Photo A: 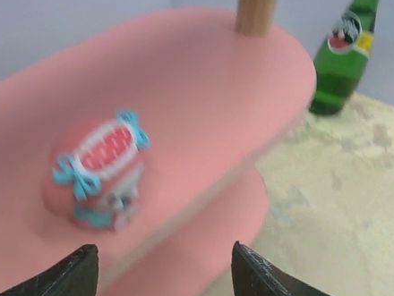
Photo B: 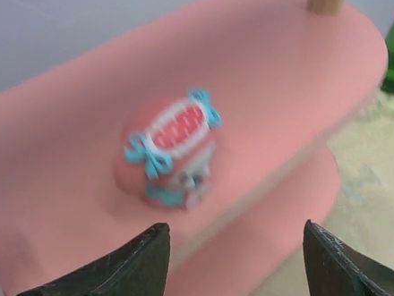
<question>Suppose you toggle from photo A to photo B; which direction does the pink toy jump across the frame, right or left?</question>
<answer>right</answer>
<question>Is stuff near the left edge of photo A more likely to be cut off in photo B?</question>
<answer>no</answer>
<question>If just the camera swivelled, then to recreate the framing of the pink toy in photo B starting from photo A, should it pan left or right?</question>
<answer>left</answer>
